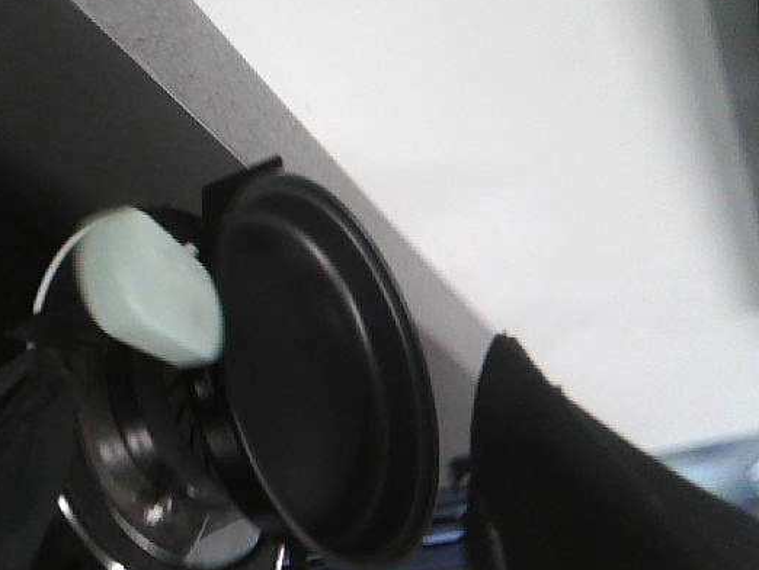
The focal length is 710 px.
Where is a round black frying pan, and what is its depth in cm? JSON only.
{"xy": [324, 448], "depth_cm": 30.9}
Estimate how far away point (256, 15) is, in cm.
48.6
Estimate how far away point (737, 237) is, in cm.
68.3
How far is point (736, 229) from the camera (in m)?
0.67
